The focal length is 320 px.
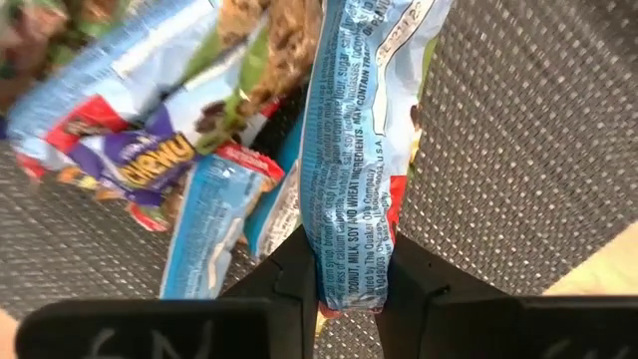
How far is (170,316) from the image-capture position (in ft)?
0.113

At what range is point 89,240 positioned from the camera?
0.604ft

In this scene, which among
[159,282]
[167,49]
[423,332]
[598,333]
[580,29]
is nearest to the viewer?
[598,333]

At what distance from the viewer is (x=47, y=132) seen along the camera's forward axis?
0.121 metres

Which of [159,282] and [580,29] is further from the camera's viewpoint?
[159,282]

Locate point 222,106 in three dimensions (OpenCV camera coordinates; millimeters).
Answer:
(-34, -27, 120)

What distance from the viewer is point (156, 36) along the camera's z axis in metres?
0.121

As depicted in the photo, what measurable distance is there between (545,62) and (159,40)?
0.171m

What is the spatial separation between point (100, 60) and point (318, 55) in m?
0.094

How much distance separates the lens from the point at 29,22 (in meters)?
0.123

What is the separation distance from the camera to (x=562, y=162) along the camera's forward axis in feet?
0.530

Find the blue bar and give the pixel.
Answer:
[351, 149]

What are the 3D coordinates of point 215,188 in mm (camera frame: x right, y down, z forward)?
(-41, 4, 134)

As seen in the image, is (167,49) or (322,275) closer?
(322,275)

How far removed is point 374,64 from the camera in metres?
0.073

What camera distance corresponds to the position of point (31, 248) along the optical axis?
0.615 ft

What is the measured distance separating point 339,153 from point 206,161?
0.077 meters

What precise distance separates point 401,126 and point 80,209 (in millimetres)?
186
